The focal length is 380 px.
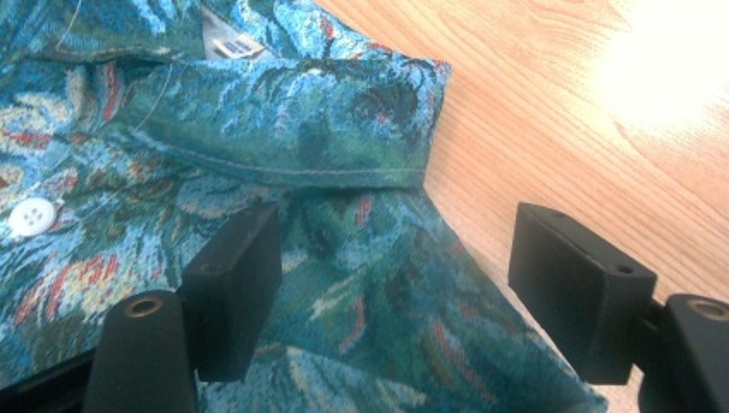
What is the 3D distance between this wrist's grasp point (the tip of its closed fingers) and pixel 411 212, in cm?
0.7

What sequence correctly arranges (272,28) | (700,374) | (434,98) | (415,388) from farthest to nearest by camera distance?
(272,28), (434,98), (415,388), (700,374)

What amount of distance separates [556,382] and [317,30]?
145mm

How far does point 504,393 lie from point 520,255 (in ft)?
0.122

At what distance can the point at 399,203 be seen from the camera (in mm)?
114

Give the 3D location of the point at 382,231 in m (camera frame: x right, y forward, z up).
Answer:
(0.006, 0.112, -0.008)

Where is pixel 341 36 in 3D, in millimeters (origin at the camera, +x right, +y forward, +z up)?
(-9, 152, 69)

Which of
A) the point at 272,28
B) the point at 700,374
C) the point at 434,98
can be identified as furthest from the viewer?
the point at 272,28

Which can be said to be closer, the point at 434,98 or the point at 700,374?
the point at 700,374

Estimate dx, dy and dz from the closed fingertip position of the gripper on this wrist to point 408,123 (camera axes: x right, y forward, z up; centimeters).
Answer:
(0.5, 0.7, 3.3)

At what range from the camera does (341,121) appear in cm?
11.5

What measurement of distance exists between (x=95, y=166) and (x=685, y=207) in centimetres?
20.2

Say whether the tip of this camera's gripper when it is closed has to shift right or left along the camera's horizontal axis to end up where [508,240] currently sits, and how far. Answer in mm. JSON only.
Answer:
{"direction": "right", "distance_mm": 39}

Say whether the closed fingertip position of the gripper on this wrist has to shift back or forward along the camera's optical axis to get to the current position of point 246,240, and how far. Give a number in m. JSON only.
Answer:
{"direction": "back", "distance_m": 0.036}

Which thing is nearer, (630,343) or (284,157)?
(630,343)

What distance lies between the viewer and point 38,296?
109 millimetres

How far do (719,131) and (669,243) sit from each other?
0.182ft

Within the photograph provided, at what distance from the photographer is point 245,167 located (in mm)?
116

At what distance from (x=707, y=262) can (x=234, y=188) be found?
15.6 centimetres

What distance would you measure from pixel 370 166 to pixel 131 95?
86 mm

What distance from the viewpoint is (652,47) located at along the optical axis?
158 mm

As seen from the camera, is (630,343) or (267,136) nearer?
(630,343)

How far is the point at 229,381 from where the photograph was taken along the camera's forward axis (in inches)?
2.73

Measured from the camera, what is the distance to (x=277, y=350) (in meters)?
0.100

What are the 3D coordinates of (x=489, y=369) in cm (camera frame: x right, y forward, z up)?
(3.4, 10.1, -4.4)

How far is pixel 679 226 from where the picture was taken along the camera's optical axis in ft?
0.414

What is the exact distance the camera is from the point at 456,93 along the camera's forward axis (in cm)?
14.6
